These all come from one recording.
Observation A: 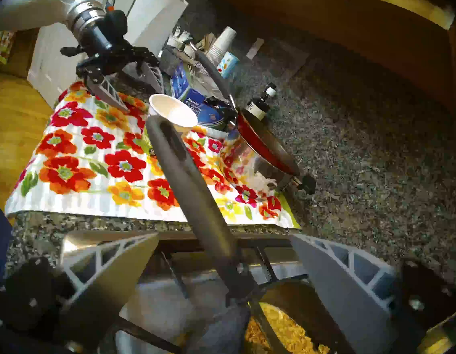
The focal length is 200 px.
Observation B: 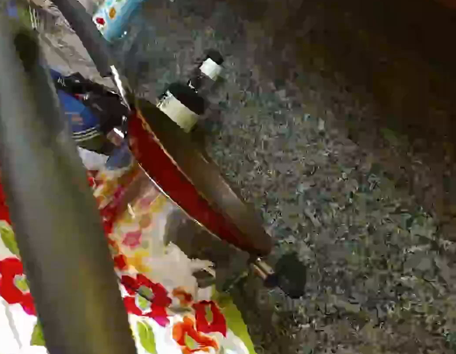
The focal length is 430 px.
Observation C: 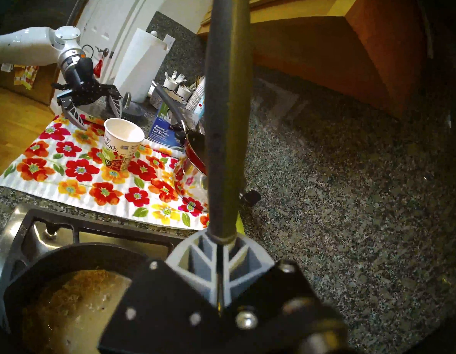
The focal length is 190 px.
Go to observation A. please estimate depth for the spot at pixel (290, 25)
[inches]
Somewhere near 30.7 inches.
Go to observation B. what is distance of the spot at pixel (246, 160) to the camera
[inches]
Roughly 28.1 inches from the viewpoint.
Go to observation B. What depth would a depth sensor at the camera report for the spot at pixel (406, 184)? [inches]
It's about 21.5 inches away.
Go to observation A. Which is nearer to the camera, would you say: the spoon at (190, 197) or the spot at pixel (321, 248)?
That's the spot at pixel (321, 248).
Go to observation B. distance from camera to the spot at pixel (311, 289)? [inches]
Looks like 22.3 inches.
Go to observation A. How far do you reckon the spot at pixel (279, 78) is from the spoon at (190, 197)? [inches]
I'd say 32.3 inches.
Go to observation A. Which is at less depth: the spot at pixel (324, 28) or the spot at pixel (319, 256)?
The spot at pixel (319, 256) is the nearer one.
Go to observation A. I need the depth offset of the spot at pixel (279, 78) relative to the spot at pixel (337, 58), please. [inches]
About 7.5 inches.
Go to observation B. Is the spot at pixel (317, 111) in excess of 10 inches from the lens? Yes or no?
yes
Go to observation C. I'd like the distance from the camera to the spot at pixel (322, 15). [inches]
Looks like 9.1 inches.
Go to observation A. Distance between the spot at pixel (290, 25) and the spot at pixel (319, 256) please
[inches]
Close to 39.8 inches.
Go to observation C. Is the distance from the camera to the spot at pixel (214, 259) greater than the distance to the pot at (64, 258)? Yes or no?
no
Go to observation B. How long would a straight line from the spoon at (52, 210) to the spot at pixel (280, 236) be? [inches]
Around 21.8 inches.
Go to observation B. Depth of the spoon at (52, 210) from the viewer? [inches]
The camera is 3.5 inches from the spoon at (52, 210).
